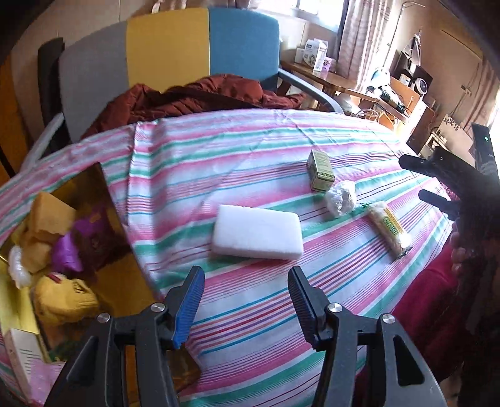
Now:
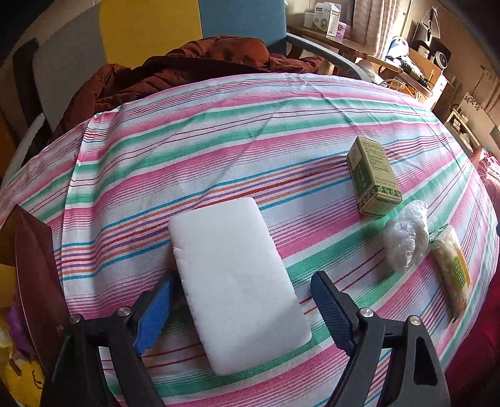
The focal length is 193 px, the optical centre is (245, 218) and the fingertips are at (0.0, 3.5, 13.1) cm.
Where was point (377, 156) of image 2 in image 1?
[322, 159]
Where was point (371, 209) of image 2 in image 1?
[317, 185]
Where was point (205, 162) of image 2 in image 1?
[227, 159]
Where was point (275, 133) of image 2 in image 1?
[264, 148]
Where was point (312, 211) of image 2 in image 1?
[283, 186]
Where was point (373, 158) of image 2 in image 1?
[319, 160]
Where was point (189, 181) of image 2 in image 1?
[218, 168]
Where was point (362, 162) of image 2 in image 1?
[312, 162]
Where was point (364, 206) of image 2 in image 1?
[313, 185]
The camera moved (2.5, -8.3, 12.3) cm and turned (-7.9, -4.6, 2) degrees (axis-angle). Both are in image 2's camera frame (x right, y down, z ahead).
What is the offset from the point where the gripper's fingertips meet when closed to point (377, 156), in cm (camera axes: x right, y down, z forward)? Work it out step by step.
In image 1: (322, 159)
Lens distortion: too large to triangulate
Depth by eye ≈ 13.9 cm
Right of the camera ≈ 12.0 cm
Down from the camera ≈ -5.7 cm
From the fingertips = (right, down, depth) - fingertips = (12.0, -5.7, 13.9) - (0.0, 3.5, 13.1) = (12.0, -9.2, 0.8) cm
Is that point where the fingertips would close? no
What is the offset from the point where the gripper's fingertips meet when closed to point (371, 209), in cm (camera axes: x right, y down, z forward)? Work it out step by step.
In image 1: (317, 185)
Lens distortion: significant, but it mostly cancels in the depth
With the camera's turn undone = (317, 185) rotated by (7.9, 4.6, -2) degrees = (336, 152)
Parallax in y = 152 - 209 = -57 px
Pixels from centre = 152 - 218 = -66 px
Depth = (focal length · move down - pixels from centre · move ahead) / parallax = (193 · (-8.3) - (-66) · 12.3) / (-57) = (-1601.9 - (-811.8)) / (-57) = -790.1 / (-57) = 13.9 cm
Right of the camera ≈ 10.8 cm
Down from the camera ≈ -0.8 cm
From the fingertips = (right, down, depth) - fingertips = (10.8, -0.8, 13.9) - (0.0, 3.5, 13.1) = (10.8, -4.3, 0.8) cm
Is that point where the fingertips would close? no
